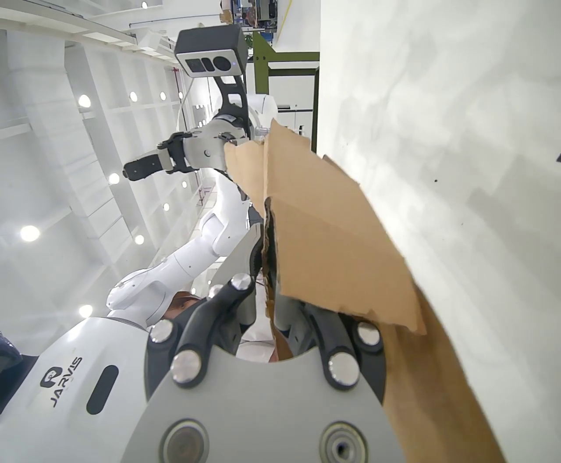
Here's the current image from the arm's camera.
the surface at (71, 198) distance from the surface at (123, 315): 447.3 cm
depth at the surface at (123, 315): 45.6 cm
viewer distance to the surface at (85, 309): 358.6 cm
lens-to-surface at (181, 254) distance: 56.0 cm
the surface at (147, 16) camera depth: 376.1 cm
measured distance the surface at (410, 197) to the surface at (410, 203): 0.7 cm
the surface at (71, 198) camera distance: 348.1 cm
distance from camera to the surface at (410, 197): 23.9 cm
